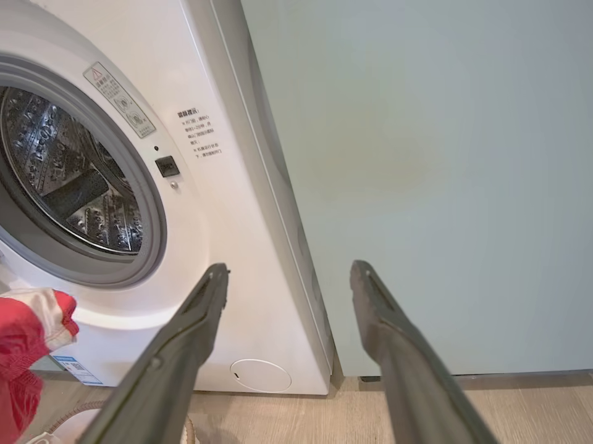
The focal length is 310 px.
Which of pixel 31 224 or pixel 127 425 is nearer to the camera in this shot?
pixel 127 425

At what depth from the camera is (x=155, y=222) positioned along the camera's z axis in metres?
0.390

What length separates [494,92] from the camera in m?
0.250

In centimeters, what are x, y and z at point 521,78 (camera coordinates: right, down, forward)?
(18.1, -11.5, 24.3)

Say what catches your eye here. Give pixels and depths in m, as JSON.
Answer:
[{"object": "washing machine", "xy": [225, 203], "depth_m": 0.332}]

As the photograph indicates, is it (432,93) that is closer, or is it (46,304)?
(432,93)

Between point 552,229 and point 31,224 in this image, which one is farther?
point 31,224

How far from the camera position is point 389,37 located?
0.776 ft

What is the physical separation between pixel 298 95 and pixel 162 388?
0.255 meters

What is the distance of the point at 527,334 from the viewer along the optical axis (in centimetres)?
40.0

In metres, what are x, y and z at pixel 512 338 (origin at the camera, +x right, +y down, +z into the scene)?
(0.288, 0.155, 0.406)

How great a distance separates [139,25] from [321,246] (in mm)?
276

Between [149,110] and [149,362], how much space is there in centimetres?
30.0

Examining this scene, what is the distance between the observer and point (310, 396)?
567 millimetres

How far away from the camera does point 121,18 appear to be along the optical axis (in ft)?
0.795

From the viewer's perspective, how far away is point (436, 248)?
13.37 inches

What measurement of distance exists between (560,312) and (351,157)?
334 mm

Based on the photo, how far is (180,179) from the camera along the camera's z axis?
13.51 inches
